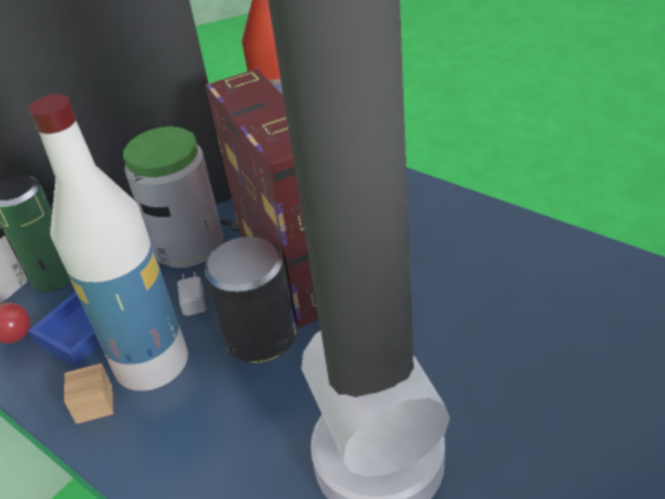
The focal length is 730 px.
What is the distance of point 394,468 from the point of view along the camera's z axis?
56.0cm

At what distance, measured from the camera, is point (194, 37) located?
79.1cm

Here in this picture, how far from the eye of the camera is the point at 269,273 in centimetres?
66.5

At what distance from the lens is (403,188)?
422 millimetres

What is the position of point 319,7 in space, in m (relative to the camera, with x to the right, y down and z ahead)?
(-0.006, -0.110, 0.328)

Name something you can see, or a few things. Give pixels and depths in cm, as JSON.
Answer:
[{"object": "cube", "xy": [88, 394], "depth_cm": 67.6}, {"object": "jar", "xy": [174, 196], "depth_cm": 77.3}, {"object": "plug", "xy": [192, 295], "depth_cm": 77.8}, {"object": "can", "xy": [251, 299], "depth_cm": 66.5}]

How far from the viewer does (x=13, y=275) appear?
83.5cm

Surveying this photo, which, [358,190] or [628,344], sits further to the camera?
[628,344]

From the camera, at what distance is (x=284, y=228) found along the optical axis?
670mm

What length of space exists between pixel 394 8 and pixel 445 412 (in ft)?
1.009

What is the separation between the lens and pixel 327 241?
1.405 ft

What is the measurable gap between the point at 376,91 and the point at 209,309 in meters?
0.480

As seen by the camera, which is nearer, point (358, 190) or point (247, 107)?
point (358, 190)

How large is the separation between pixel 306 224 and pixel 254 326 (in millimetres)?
273

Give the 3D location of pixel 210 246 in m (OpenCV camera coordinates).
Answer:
(-0.141, -0.004, 0.839)

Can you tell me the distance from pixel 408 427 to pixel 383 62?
0.933 feet

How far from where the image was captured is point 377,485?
58.0cm

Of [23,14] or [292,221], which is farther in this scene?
[23,14]
